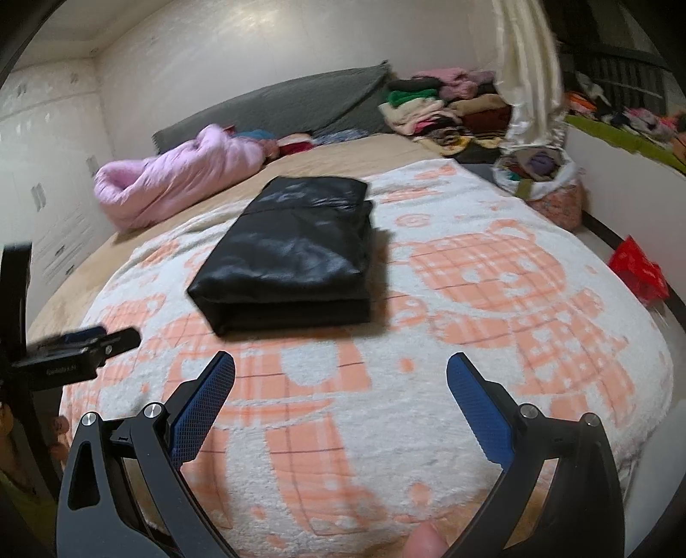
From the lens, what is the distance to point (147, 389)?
0.236m

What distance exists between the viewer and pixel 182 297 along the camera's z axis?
0.395m

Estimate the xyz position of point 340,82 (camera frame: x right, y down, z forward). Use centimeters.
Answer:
(-0.6, -158.9, 165.9)

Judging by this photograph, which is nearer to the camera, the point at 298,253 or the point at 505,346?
the point at 505,346

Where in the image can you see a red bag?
(639,271)

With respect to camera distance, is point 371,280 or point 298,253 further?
point 371,280

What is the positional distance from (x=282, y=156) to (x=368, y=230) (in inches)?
61.14

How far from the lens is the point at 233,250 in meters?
0.294

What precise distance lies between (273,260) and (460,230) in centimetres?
29.9

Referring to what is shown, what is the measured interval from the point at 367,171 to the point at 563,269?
0.703 metres

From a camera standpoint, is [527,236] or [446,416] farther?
[527,236]

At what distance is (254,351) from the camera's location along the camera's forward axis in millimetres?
268

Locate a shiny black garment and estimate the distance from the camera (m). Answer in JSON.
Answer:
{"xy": [292, 258], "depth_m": 0.264}

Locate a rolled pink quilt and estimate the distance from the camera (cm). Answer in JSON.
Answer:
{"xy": [172, 185], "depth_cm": 94.7}

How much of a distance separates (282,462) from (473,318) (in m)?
0.227

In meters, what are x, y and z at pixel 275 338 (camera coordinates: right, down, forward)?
(-0.073, 0.063, 0.280)

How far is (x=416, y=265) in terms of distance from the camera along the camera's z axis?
13.29 inches

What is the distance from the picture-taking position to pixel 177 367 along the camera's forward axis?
260 mm

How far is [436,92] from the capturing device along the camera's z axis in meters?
1.338

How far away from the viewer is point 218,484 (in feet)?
0.520
